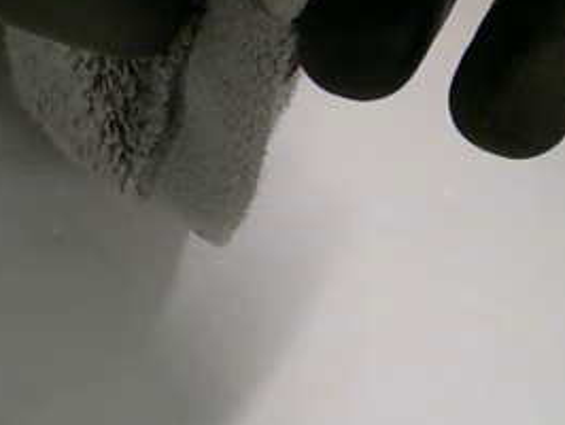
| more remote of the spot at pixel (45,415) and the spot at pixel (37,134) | The spot at pixel (37,134) |
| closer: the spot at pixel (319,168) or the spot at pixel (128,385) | The spot at pixel (128,385) |
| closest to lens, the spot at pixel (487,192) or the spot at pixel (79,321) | The spot at pixel (79,321) |
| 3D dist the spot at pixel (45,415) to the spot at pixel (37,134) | 78mm |
